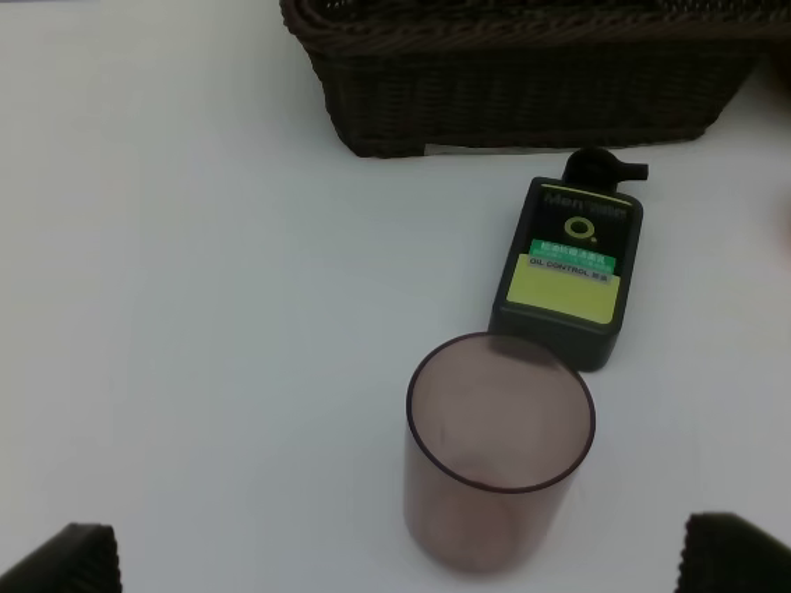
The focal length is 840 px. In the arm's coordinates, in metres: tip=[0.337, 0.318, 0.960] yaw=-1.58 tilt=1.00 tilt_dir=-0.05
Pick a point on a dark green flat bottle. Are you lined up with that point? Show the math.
Dark green flat bottle: at (567, 274)
Spot straight below the gripper: below the image
Offset right in the image ≈ 0.108 m
Offset up in the image ≈ 0.227 m
Image right, in the arm's axes = (cos(yaw), sin(yaw)) = (cos(-1.58), sin(-1.58)) = (-0.009, -1.000)
Image up, in the arm's axes = (-sin(yaw), cos(yaw)) = (1.000, -0.009)
Move = offset right × image right + offset up × image up = 0.108 × (-0.009, -1.000) + 0.227 × (1.000, -0.009) = (0.226, -0.110) m
Target = tip + move = (0.337, 0.318) + (0.226, -0.110) = (0.563, 0.208) m
Length of the move = √(0.226² + (-0.110)²) = 0.251 m
Lined up (within 0.02 m)? 0.251 ≥ 0.02, so no
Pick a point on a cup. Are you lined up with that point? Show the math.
Cup: at (497, 473)
Spot straight below the gripper: below the image
Offset right in the image ≈ 0.067 m
Offset up in the image ≈ 0.126 m
Image right, in the arm's axes = (cos(yaw), sin(yaw)) = (cos(-1.58), sin(-1.58)) = (-0.009, -1.000)
Image up, in the arm's axes = (-sin(yaw), cos(yaw)) = (1.000, -0.009)
Move = offset right × image right + offset up × image up = 0.067 × (-0.009, -1.000) + 0.126 × (1.000, -0.009) = (0.125, -0.068) m
Target = tip + move = (0.337, 0.318) + (0.125, -0.068) = (0.462, 0.250) m
Length of the move = √(0.125² + (-0.068)²) = 0.142 m
Lined up (within 0.02 m)? 0.142 ≥ 0.02, so no
